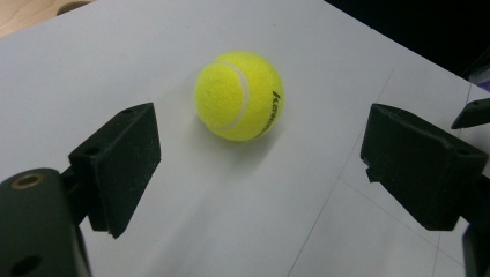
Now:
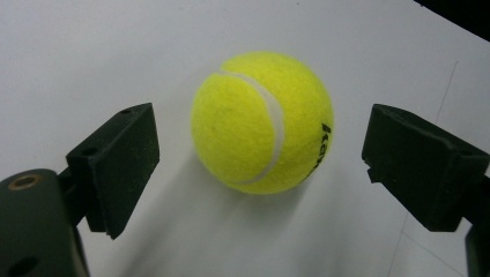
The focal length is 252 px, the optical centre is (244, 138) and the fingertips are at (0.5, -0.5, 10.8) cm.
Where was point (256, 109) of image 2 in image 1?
[233, 80]
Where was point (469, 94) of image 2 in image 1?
[401, 91]
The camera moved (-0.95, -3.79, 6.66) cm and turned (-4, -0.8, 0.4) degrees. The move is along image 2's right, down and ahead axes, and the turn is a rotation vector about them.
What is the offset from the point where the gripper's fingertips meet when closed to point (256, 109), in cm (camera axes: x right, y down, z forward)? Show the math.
Same point in image 1: (233, 80)
Lens distortion: small
Without the rotation = (233, 80) rotated by (4, 0.8, -0.4) degrees = (236, 61)
Disparity in y = 61 - 109 = -48 px
Pixels from centre = 61 - 138 = -77 px
Depth = (focal length * move down - pixels from centre * move ahead) / disparity = (252 * (-3.79) - (-77) * 6.66) / (-48) = (-955.08 - (-512.82)) / (-48) = -442.26 / (-48) = 9.2 cm
Right of the camera = (x - centre x) * depth / focal length = (256 - 244) * 9.2 / 252 = 0.4 cm
Down from the camera = (y - centre y) * depth / focal length = (109 - 138) * 9.2 / 252 = -1.1 cm
From the fingertips = (right, down, depth) - fingertips = (0.4, -1.1, 9.2) - (0.5, -0.5, 10.8) = (-0.1, -0.6, -1.6) cm
Between the fingers? maybe
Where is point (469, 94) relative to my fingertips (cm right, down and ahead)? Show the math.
Same point in image 1: (401, 91)
Lens distortion: small
Without the rotation = (401, 91) rotated by (4, 0.8, -0.4) degrees = (408, 71)
Disparity in x = 408 - 469 = -61 px
Pixels from centre = 408 - 244 = 164 px
Depth = (focal length * move right - pixels from centre * move ahead) / disparity = (252 * (-0.95) - 164 * 6.66) / (-61) = (-239.4 - 1092.24) / (-61) = -1331.64 / (-61) = 21.8 cm
Right of the camera ≈ 19.7 cm
Down from the camera ≈ -3.9 cm
From the fingertips = (right, down, depth) - fingertips = (19.7, -3.9, 21.8) - (0.5, -0.5, 10.8) = (19.2, -3.4, 11.0) cm
Between the fingers? no
